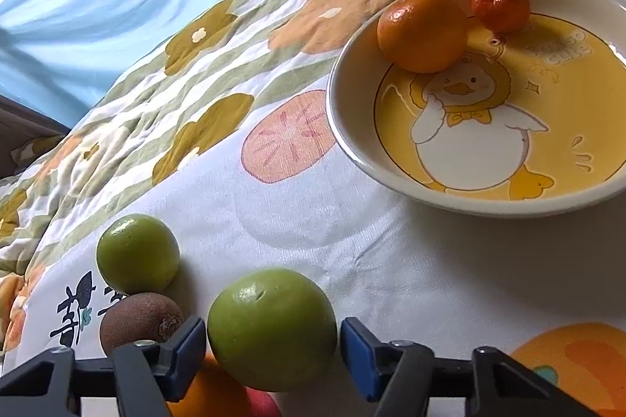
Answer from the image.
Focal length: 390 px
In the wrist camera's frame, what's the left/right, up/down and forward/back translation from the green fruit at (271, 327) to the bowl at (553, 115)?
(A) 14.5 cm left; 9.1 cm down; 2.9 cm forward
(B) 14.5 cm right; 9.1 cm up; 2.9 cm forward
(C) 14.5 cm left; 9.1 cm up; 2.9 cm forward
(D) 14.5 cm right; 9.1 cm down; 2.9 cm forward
(B) 14.5 cm right; 9.1 cm up; 2.9 cm forward
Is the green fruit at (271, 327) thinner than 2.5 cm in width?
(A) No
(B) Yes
(A) No
